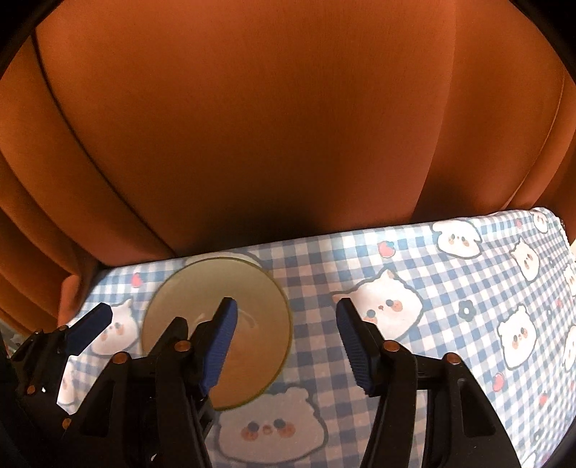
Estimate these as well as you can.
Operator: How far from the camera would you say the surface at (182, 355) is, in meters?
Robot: 0.067 m.
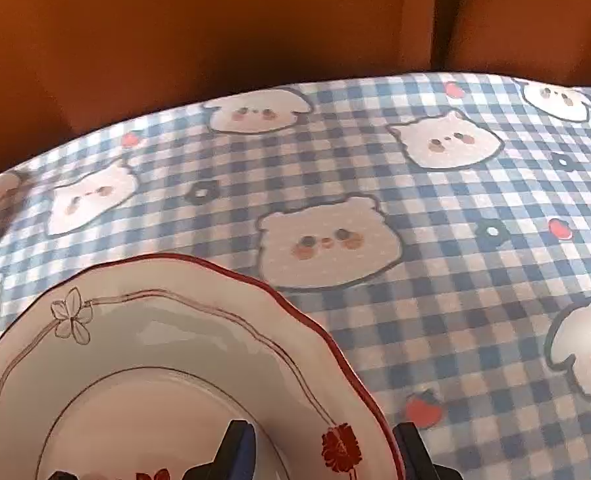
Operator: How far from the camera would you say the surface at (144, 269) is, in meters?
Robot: 0.133 m.
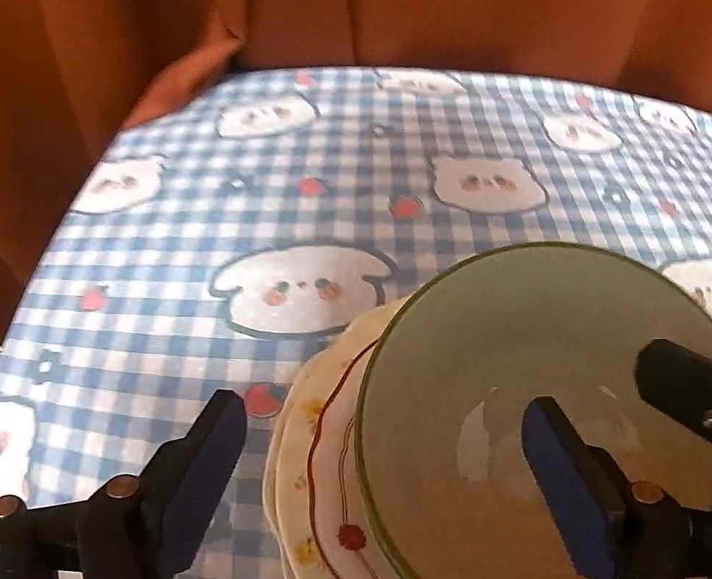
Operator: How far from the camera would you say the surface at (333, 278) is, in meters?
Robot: 0.300 m.
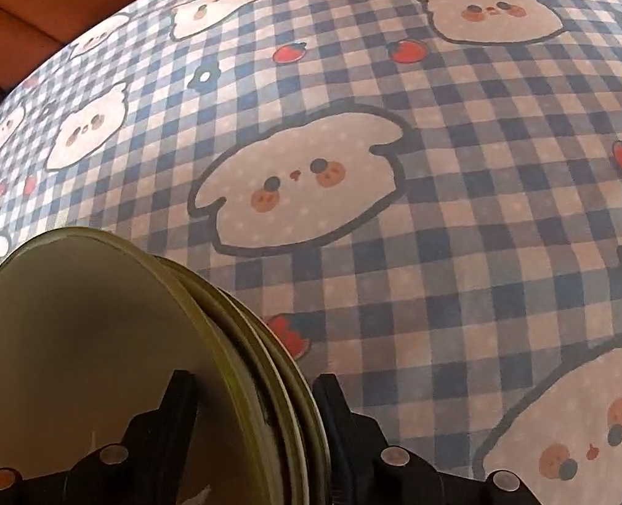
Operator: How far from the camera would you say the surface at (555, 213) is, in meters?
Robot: 0.149 m.
